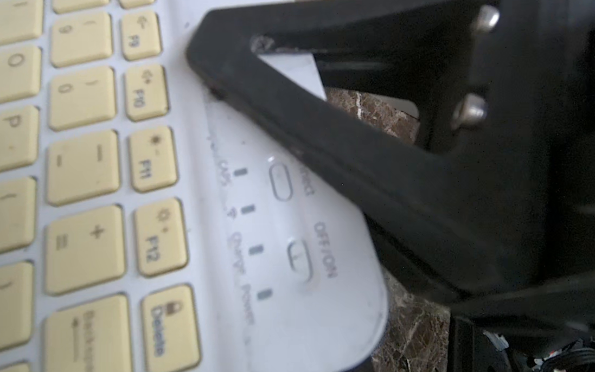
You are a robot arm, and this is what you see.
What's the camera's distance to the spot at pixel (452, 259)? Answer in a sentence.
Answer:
In this image, the depth of the spot at pixel (452, 259) is roughly 6.4 centimeters.
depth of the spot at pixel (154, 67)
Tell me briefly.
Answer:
The depth of the spot at pixel (154, 67) is 9.0 centimeters.
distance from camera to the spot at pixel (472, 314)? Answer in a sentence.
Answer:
From the look of it, the spot at pixel (472, 314) is 8.5 centimeters from the camera.
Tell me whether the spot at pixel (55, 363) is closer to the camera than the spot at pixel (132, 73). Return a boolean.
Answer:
True
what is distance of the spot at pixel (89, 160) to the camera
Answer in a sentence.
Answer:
From the look of it, the spot at pixel (89, 160) is 8.1 centimeters from the camera.
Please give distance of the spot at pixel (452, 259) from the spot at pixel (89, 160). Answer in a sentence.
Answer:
In the real scene, the spot at pixel (452, 259) and the spot at pixel (89, 160) are separated by 7.6 centimeters, point to point.
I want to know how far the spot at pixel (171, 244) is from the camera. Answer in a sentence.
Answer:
Seen from the camera, the spot at pixel (171, 244) lies at a depth of 7.6 centimeters.
